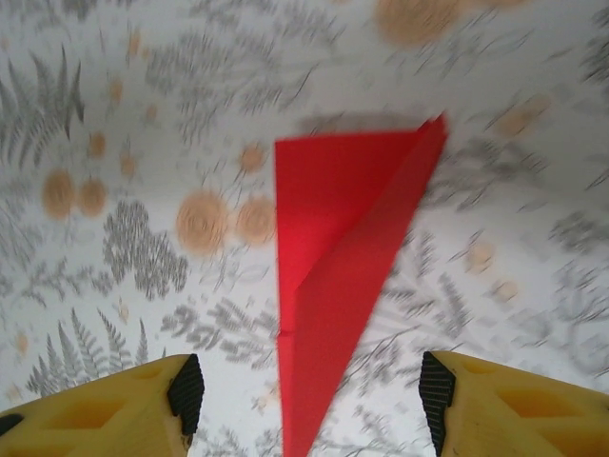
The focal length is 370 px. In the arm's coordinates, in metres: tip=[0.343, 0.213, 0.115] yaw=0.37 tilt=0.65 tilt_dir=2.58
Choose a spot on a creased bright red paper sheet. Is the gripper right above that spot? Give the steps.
Creased bright red paper sheet: at (352, 189)
Going straight down, the gripper lands at: (394, 311)
Offset right in the image ≈ -0.017 m
Offset up in the image ≈ 0.060 m
Image right, in the arm's axes = (cos(yaw), sin(yaw)) = (cos(0.37), sin(0.37)) = (0.932, 0.362)
Image up, in the arm's axes = (-sin(yaw), cos(yaw)) = (-0.362, 0.932)
Move = offset right × image right + offset up × image up = -0.017 × (0.932, 0.362) + 0.060 × (-0.362, 0.932) = (-0.038, 0.050) m
Goal = tip + move = (0.343, 0.213) + (-0.038, 0.050) = (0.305, 0.263) m
Length of the move = √((-0.038)² + 0.050²) = 0.063 m
Lined up (within 0.02 m)? 0.063 ≥ 0.02, so no
